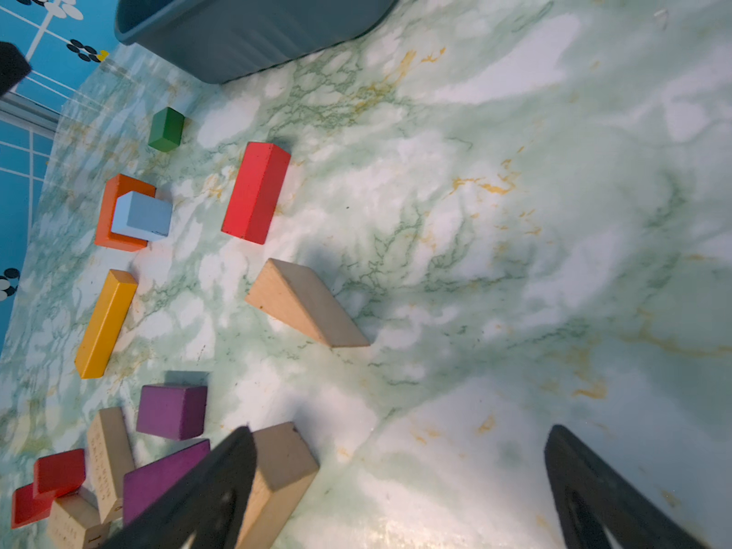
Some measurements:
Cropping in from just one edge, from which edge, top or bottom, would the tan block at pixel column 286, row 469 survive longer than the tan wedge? Top
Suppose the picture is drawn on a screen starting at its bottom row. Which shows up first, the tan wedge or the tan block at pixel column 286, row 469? The tan block
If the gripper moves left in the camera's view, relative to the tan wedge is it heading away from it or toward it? Toward it
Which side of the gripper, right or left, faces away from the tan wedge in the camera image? Right
